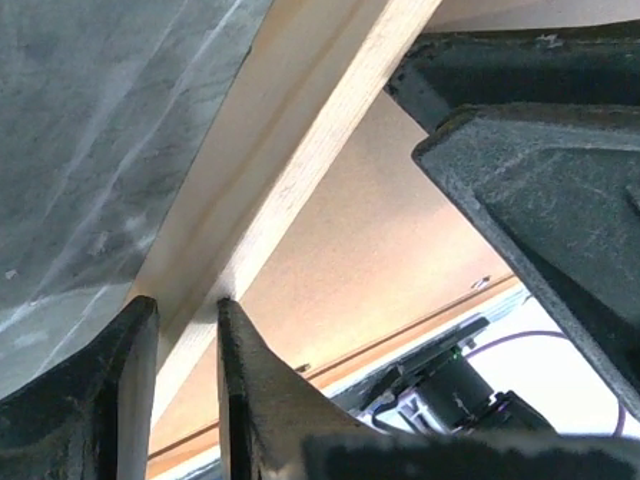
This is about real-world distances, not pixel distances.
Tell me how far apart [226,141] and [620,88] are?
0.082 metres

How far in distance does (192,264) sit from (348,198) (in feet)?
0.228

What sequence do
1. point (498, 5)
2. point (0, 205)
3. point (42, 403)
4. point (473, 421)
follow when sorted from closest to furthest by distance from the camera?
point (42, 403), point (0, 205), point (498, 5), point (473, 421)

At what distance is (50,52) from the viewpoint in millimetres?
85

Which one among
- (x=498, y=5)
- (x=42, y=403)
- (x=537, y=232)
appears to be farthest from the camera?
(x=498, y=5)

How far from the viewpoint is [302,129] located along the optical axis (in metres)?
0.117

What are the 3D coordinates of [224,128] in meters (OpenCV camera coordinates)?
(-0.019, -0.023, 0.124)

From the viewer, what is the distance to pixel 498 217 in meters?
0.119

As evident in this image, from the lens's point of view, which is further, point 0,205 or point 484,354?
point 484,354

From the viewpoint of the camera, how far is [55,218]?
11.2cm

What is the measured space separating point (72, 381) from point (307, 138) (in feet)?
0.202

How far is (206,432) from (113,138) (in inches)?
7.07

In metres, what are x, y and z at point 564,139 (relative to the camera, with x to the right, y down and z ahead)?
(0.039, -0.016, 0.108)

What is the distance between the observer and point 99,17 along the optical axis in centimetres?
8.6

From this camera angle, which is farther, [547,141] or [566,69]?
[566,69]

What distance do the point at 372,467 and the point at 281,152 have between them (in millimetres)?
92

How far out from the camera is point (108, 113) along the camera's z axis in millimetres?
102

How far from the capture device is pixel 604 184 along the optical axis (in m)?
0.117

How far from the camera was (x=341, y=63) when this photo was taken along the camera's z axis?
0.365ft

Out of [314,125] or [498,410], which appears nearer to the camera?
[314,125]

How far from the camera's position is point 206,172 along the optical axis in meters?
0.129

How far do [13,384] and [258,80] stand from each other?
101mm

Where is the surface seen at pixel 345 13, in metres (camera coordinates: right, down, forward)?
(0.004, -0.039, 0.108)
